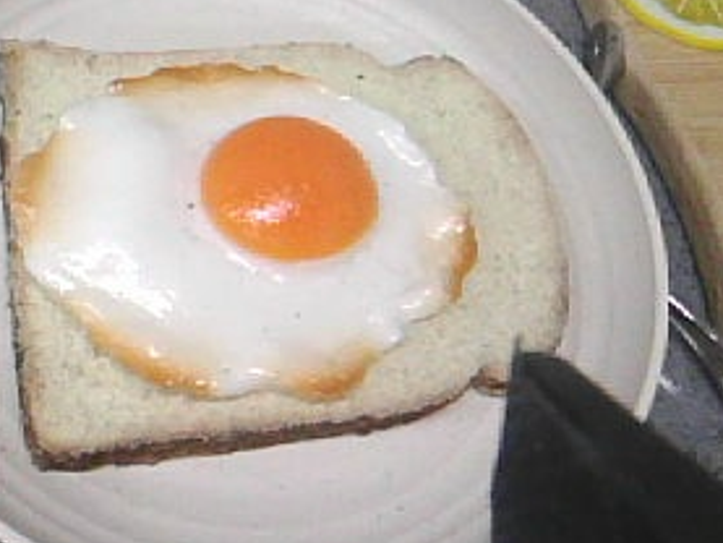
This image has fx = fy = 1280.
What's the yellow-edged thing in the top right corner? It's part of a cut citrus slice, likely lemon.
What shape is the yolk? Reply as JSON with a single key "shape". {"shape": "round"}
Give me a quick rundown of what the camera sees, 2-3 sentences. A slice of bread topped with a fried egg sits on a pale plate. A dark, pointed gripper-like part reaches in from the lower right. Part of a citrus slice on a wooden surface shows in the top right corner.
Exceeds 30 cm in width: the sandwich at pixel 264,231? No
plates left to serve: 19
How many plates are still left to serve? There are 19 plates left to serve.
